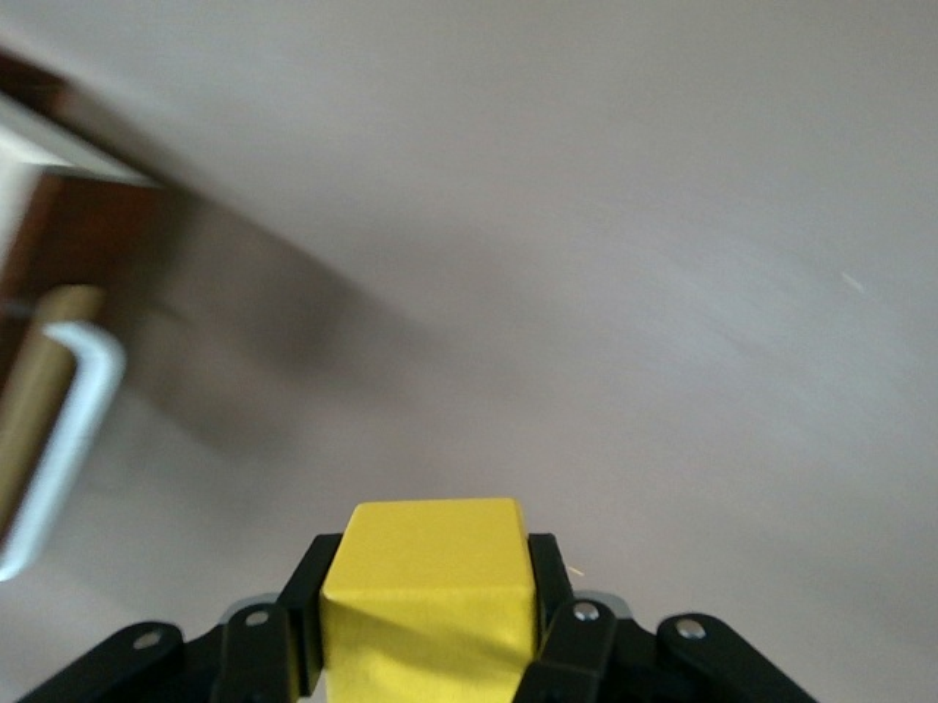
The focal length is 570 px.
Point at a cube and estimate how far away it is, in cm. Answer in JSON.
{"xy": [425, 586], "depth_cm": 12.8}
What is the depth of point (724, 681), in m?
0.091
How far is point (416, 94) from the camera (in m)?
0.389
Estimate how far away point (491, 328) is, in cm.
40.7
